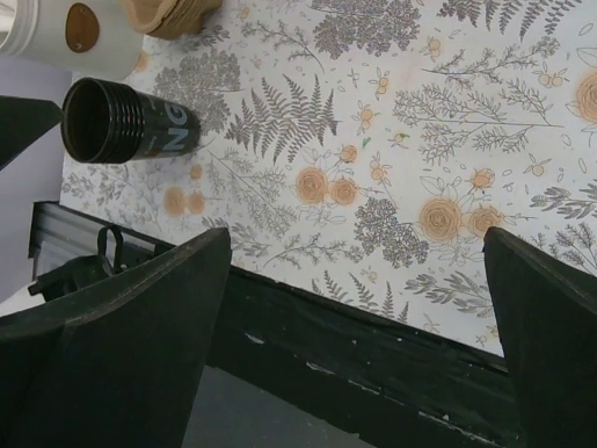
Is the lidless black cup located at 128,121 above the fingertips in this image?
Yes.
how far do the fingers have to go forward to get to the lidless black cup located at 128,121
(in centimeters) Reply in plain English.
The forward distance from the fingertips along the gripper's pointing direction to the lidless black cup located at 128,121 is 26.7 centimeters.
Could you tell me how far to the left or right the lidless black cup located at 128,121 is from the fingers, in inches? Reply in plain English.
The TCP must translate sideways to align with the lidless black cup located at 128,121, by 9.4 inches left.
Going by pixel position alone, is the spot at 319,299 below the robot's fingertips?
Yes.
